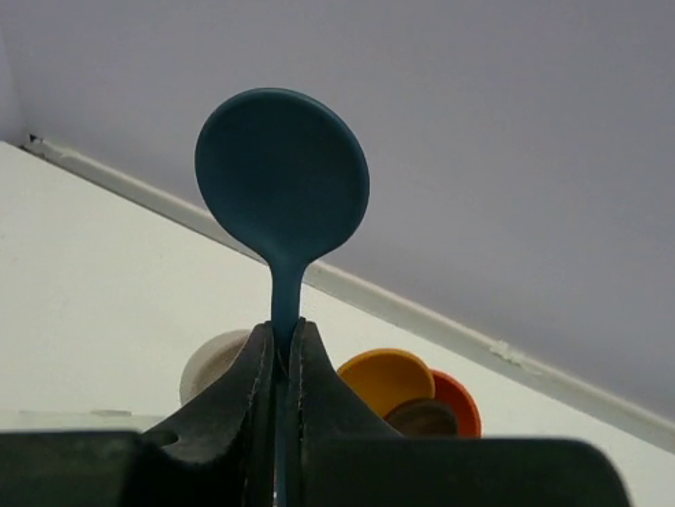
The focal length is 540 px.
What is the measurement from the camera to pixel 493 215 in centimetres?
42.8

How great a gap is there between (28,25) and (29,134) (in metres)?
0.153

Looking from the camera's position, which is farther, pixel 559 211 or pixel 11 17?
pixel 11 17

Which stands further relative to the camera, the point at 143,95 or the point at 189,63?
the point at 143,95

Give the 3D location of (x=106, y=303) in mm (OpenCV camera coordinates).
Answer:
(-191, 41, 436)

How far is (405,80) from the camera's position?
0.406m

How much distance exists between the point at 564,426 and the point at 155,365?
11.99 inches

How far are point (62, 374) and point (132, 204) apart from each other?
0.227 meters

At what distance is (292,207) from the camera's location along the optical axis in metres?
0.130

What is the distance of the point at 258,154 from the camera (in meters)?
0.124

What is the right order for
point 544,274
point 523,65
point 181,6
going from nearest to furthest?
1. point 523,65
2. point 544,274
3. point 181,6

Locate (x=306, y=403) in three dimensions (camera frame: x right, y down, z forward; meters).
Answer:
(-0.005, 0.025, 0.089)

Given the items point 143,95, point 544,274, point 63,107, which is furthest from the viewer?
point 63,107

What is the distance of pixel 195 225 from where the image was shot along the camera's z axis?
56.0 centimetres

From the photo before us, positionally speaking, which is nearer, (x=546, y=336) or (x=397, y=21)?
(x=397, y=21)

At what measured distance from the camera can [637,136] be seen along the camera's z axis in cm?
35.1

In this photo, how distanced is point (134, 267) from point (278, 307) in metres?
0.376

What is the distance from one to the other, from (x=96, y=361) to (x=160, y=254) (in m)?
0.135

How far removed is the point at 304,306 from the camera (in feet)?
1.533

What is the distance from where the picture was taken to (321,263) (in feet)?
1.751

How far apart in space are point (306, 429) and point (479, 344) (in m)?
0.421

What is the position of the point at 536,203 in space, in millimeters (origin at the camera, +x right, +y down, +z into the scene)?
(145, -37, 406)

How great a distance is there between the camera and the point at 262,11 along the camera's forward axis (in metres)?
0.433
